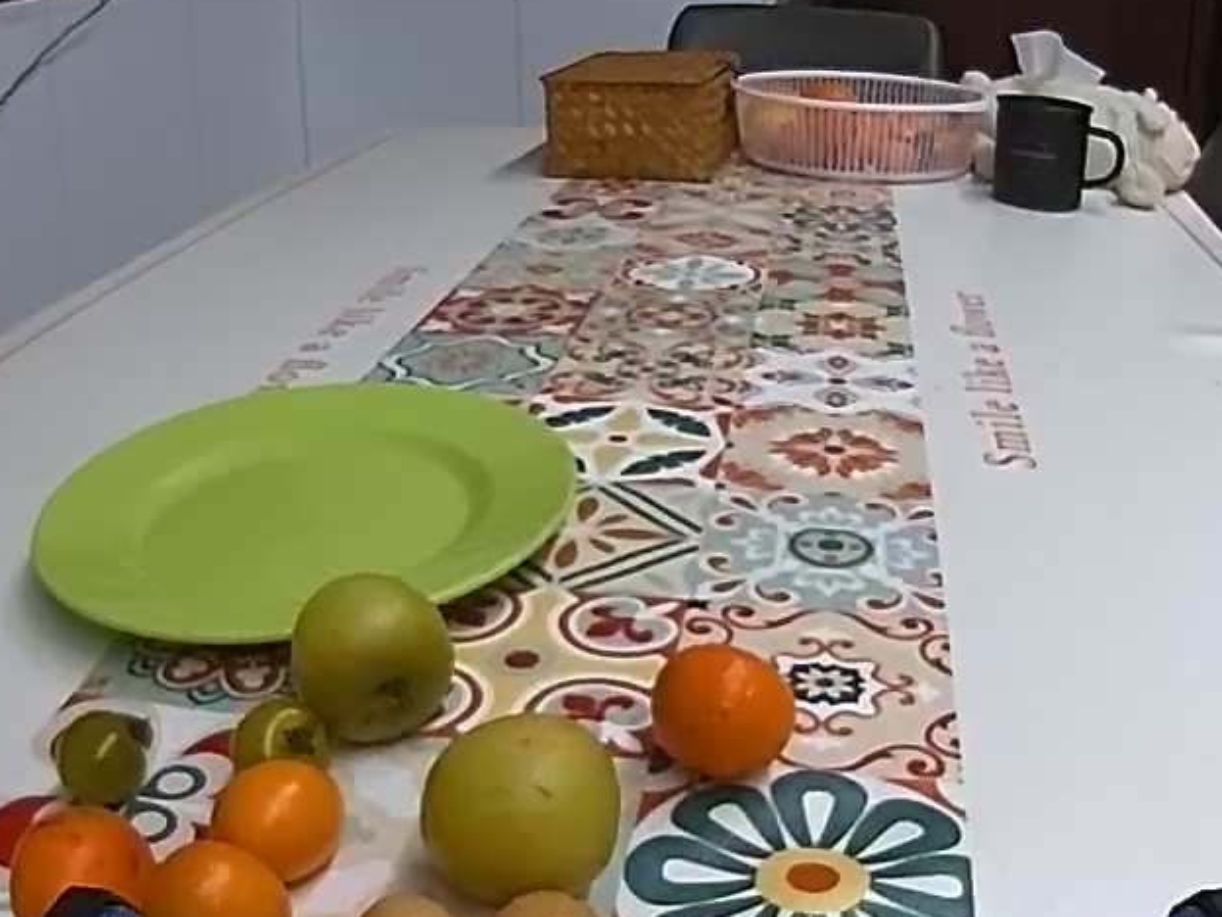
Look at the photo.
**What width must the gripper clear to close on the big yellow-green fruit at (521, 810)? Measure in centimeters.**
4.7 centimeters

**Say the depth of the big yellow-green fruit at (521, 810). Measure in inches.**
The big yellow-green fruit at (521, 810) sits about 10.7 inches away.

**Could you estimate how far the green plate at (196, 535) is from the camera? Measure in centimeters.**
Around 46.0 centimeters.

